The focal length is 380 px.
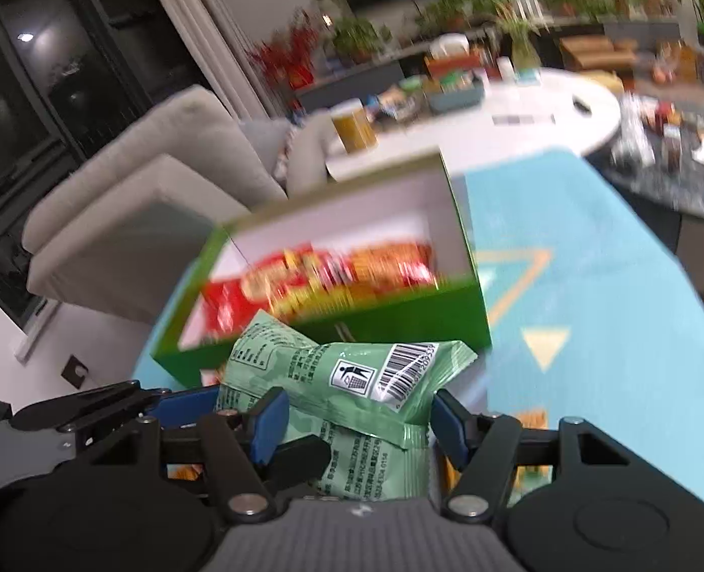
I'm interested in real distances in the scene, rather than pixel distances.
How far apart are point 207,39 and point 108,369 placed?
1.867 metres

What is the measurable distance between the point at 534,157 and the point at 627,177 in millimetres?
355

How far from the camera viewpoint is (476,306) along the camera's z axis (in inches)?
8.82

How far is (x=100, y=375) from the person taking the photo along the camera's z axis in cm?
102.8

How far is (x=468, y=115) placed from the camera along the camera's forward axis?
816 mm

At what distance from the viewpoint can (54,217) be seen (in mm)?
568

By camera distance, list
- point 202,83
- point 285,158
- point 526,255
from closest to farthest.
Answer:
point 526,255, point 285,158, point 202,83

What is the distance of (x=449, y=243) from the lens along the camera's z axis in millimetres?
351

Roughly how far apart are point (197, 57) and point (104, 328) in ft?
5.405

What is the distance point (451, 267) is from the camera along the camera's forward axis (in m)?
0.327

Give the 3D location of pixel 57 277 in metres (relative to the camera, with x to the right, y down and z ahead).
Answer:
(-0.598, -0.027, 0.589)

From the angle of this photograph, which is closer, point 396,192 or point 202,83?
point 396,192

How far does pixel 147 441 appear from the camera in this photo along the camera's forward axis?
0.072 metres

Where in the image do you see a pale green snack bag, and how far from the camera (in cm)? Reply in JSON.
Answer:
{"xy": [354, 374], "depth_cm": 13.8}

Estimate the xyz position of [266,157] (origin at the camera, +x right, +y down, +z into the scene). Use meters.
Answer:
(-0.185, -0.281, 0.774)

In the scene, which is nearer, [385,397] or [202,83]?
[385,397]

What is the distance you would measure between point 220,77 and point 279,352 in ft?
7.506

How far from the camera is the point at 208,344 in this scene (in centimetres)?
27.1
